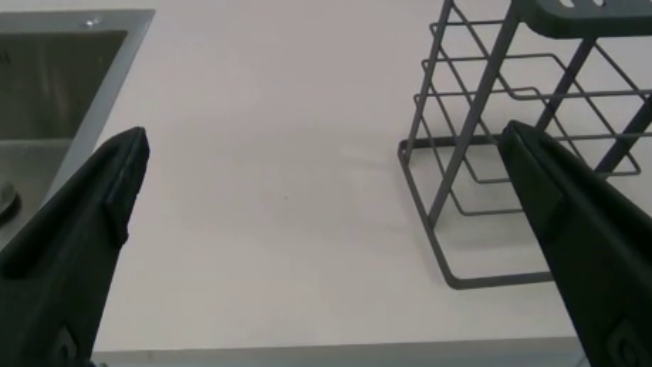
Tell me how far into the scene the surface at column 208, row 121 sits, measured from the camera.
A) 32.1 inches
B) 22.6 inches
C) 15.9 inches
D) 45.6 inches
C) 15.9 inches
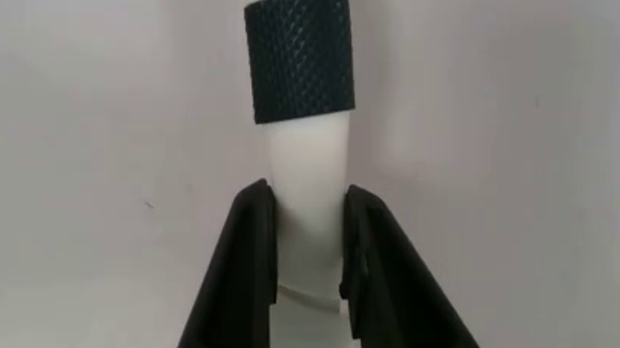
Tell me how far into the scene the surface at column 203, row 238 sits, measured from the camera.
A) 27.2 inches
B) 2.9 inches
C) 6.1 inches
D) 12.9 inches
C) 6.1 inches
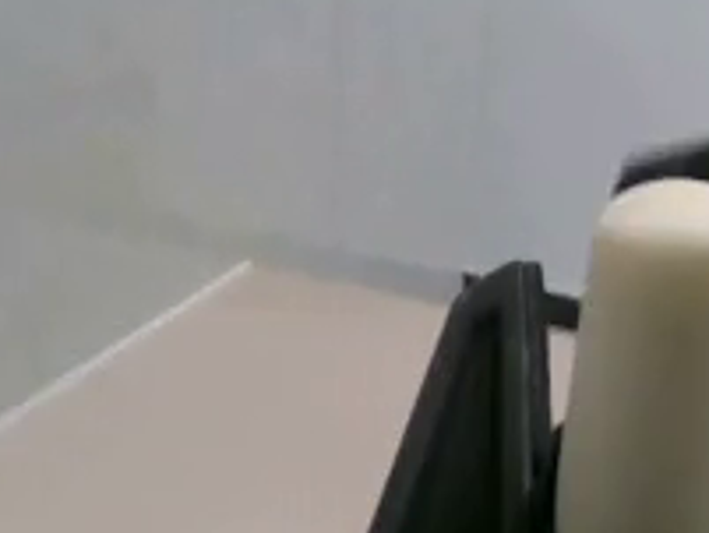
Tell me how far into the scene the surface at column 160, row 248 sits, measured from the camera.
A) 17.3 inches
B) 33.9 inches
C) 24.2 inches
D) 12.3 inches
B) 33.9 inches
